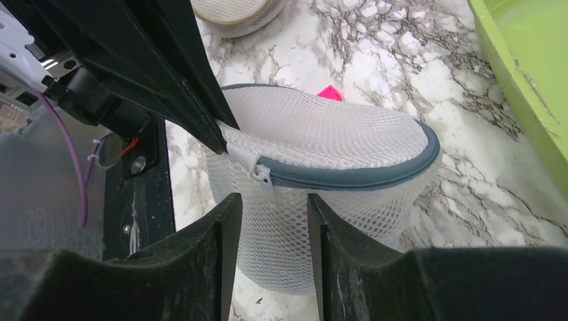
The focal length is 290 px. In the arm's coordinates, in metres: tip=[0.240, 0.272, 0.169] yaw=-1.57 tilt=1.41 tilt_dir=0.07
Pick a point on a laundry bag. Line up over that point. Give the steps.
Laundry bag: at (321, 134)
Going straight down, the gripper lands at: (272, 198)
Offset right in the image ≈ 0.023 m
Offset up in the image ≈ 0.049 m
Image right, in the arm's axes = (cos(yaw), sin(yaw)) = (cos(-1.57), sin(-1.57)) = (0.001, -1.000)
Image up, in the arm's axes = (-sin(yaw), cos(yaw)) = (1.000, 0.001)
Move = offset right × image right + offset up × image up = 0.023 × (0.001, -1.000) + 0.049 × (1.000, 0.001) = (0.049, -0.023) m
New position = tip + move = (0.240, 0.272) + (0.049, -0.023) = (0.289, 0.249) m
Length of the move = √(0.049² + (-0.023)²) = 0.054 m
Already lined up (within 0.02 m)? 0.054 ≥ 0.02, so no
